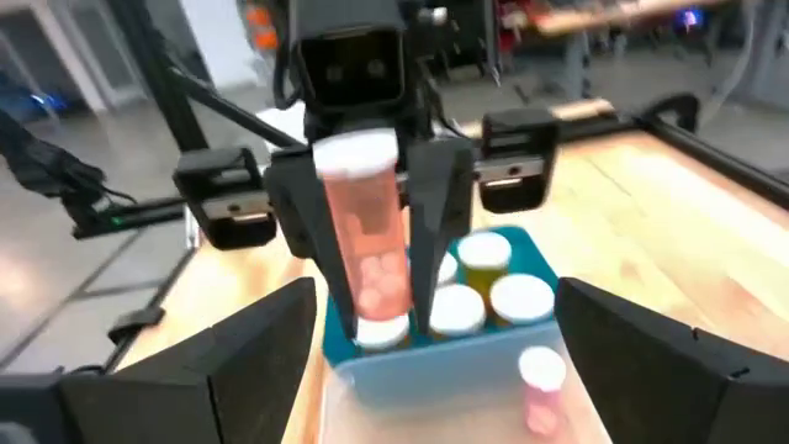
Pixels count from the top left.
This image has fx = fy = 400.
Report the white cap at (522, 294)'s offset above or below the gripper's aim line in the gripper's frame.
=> You'd move 9.7 centimeters down.
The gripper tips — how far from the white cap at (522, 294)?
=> Around 20.7 centimeters, I'd say.
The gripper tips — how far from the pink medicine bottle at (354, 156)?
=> Around 4.5 centimeters, I'd say.
